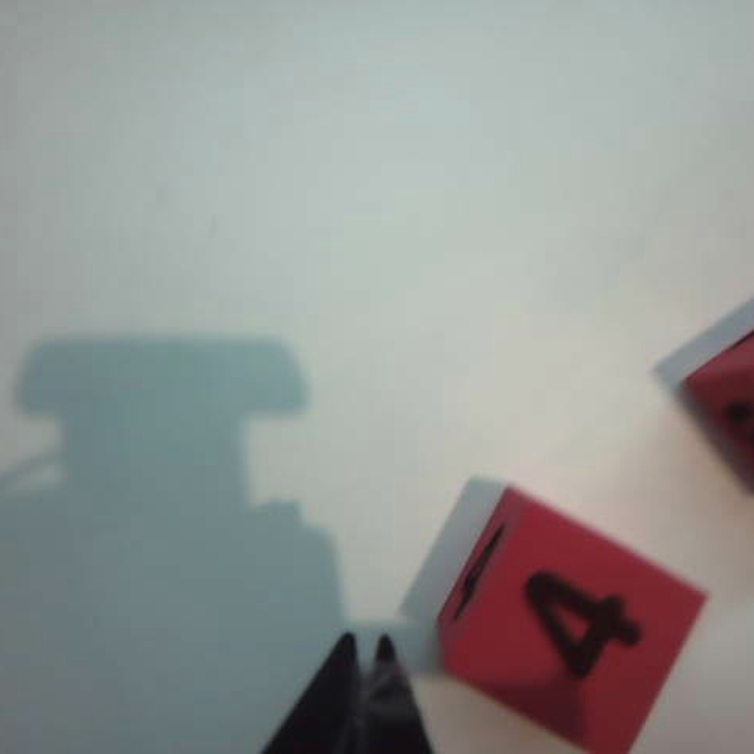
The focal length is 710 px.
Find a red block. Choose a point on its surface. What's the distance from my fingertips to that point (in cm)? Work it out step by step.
Where the fingertips would meet: at (363, 664), depth ≈ 9.5 cm
Red block: at (561, 624), depth ≈ 18.2 cm
Ahead = object depth - fingertip depth = 18.2 - 9.5 = 8.7 cm
Right of the fingertips ≈ 4.2 cm
Down from the fingertips ≈ 2.5 cm
Total distance = √(ahead² + right² + down²) = √(8.7² + 4.2² + 2.5²) = 10.0 cm
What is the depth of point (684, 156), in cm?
24.5
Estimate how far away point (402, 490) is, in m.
0.234
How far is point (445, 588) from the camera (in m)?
0.231
